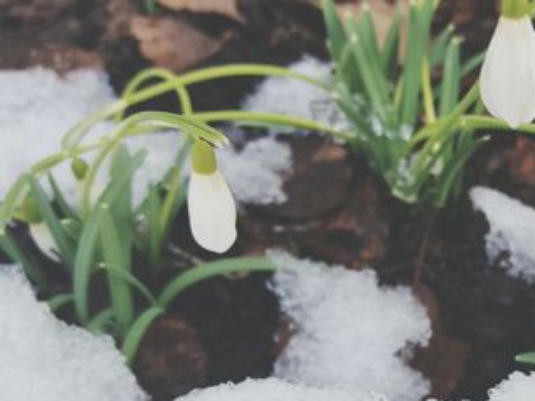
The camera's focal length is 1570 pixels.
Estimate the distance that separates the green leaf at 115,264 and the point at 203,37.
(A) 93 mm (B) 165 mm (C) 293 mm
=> (A) 93 mm
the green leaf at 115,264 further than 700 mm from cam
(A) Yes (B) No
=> (B) No
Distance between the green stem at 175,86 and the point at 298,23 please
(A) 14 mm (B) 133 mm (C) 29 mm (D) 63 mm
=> (D) 63 mm
